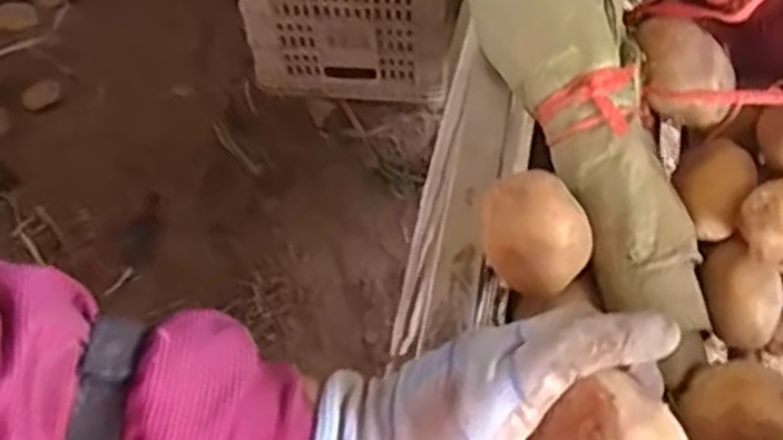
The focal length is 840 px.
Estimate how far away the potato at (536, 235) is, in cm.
41.8
